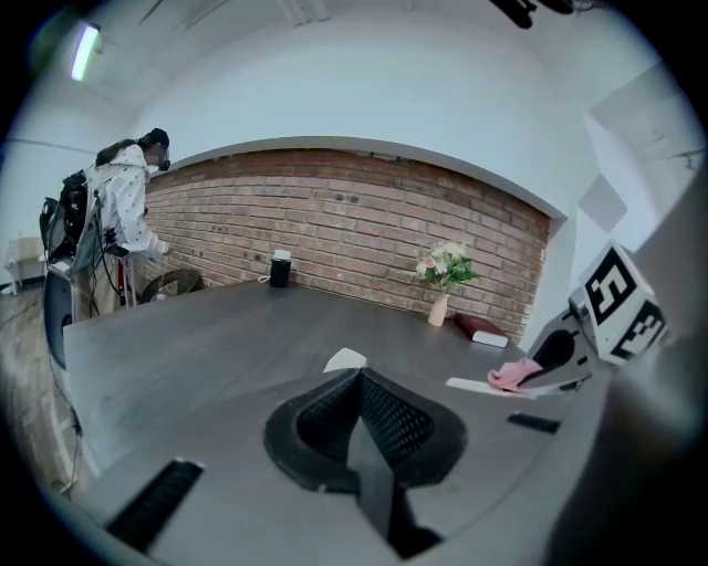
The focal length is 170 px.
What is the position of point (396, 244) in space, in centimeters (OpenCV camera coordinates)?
(17.7, -17.4, 71.5)

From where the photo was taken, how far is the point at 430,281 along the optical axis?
0.573 m

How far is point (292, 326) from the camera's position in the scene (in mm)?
391

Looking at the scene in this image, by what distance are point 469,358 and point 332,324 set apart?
39.8cm

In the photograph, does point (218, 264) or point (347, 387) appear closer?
point (347, 387)

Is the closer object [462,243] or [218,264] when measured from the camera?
[462,243]

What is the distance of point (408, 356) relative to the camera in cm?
36.2

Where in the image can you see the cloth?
(511, 374)

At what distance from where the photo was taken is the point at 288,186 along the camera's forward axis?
2.421 ft

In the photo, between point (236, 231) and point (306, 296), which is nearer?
point (306, 296)

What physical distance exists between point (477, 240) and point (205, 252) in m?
1.563

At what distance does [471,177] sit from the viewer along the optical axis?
61.6cm

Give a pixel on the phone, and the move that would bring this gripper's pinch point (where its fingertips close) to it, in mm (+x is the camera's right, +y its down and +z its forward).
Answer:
(482, 384), offset (168, 87, 69)

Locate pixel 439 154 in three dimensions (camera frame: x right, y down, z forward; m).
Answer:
(0.325, -0.510, 0.515)

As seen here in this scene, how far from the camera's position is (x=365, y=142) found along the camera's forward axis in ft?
1.831

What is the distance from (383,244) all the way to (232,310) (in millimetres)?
614

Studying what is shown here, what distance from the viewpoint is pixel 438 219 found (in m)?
0.674

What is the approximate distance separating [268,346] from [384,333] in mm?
309

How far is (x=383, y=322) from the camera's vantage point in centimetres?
54.9
